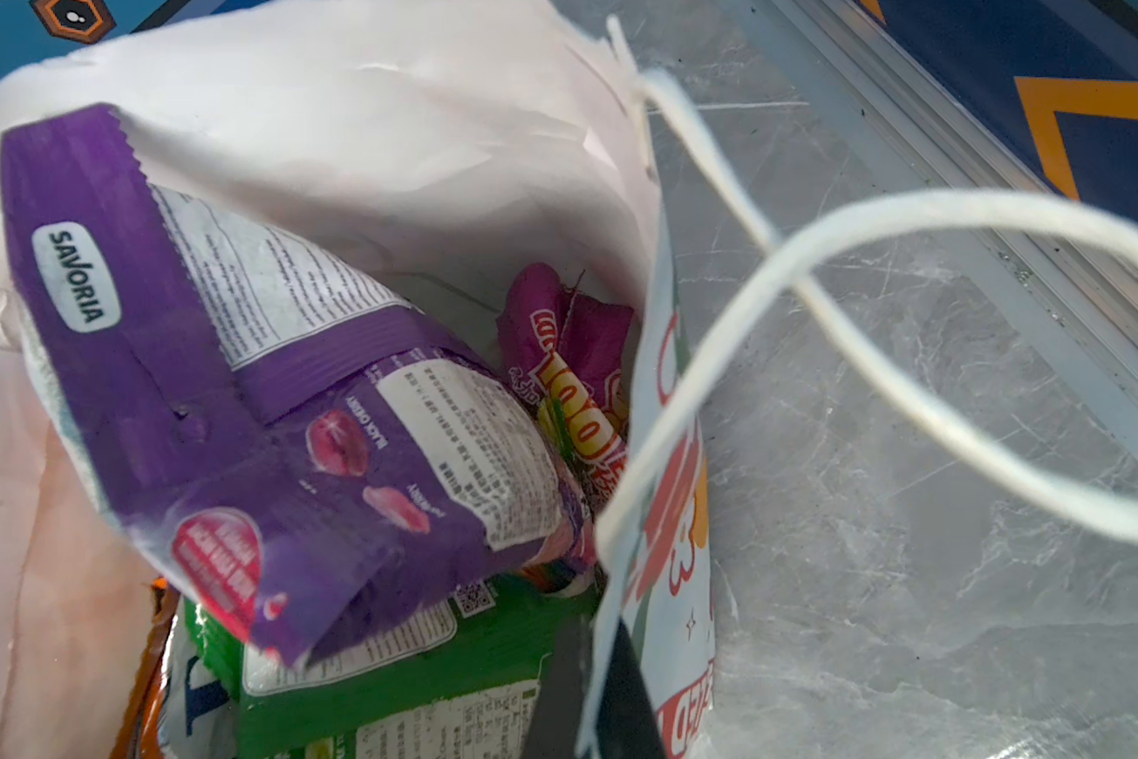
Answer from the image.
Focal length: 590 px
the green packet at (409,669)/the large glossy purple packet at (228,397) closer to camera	The large glossy purple packet.
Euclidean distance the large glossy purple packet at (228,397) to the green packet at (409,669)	11.2 cm.
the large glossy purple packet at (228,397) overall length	11.4 cm.
